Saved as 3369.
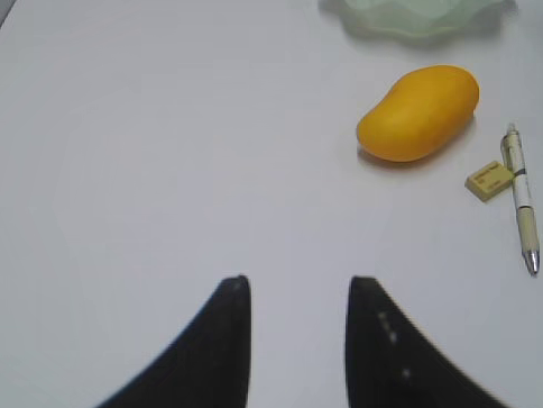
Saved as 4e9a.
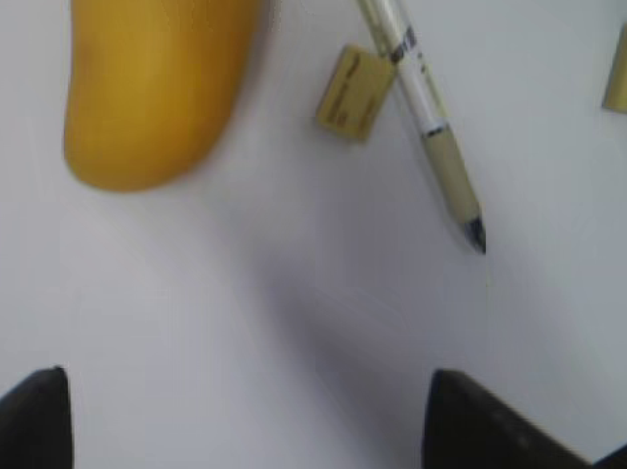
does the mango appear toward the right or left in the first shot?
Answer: Right.
